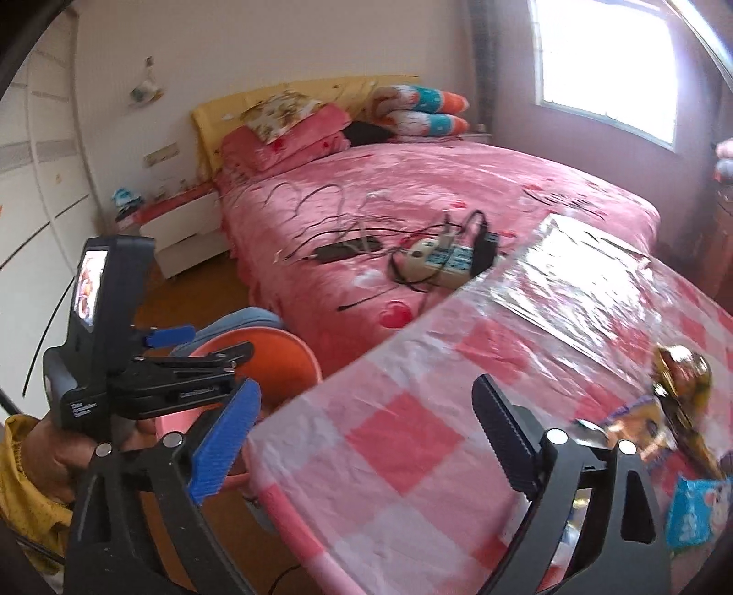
Q: For this image, determine the depth of pixel (x=573, y=166). (Unit: cm)
A: roughly 182.7 cm
Q: Is pixel (x=449, y=499) nearer to the camera than pixel (x=388, y=396), or the other way round?
A: pixel (x=449, y=499)
Q: Range to pixel (x=317, y=282) (cm)?
A: roughly 49.1 cm
Q: Is the gap between the camera and pixel (x=491, y=100) smaller than 100 cm?
A: no
Q: I'm wondering how far pixel (x=573, y=166) is from pixel (x=491, y=100). (Unit: cm)
A: roughly 106.5 cm
Q: Of the two, pixel (x=431, y=405) and pixel (x=460, y=491), which is closest to the camera?
A: pixel (x=460, y=491)
